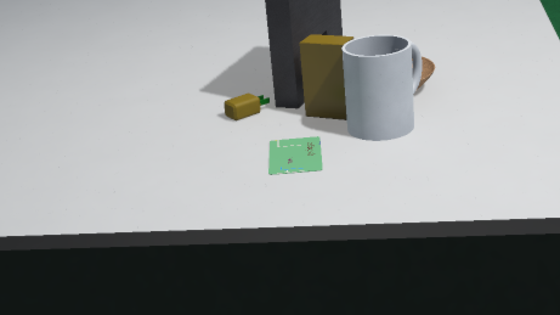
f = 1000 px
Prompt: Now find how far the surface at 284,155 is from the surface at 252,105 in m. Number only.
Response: 0.12

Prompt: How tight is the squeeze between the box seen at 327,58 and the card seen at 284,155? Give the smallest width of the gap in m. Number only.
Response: 0.05

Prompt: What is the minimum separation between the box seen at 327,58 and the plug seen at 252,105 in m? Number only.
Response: 0.05

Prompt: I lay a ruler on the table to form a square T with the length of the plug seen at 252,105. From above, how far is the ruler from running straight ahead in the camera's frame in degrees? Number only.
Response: 35

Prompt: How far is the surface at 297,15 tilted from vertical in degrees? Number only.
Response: 0

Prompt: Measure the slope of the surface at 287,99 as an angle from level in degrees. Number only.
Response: 90

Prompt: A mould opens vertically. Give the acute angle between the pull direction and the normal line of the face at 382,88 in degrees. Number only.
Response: 90

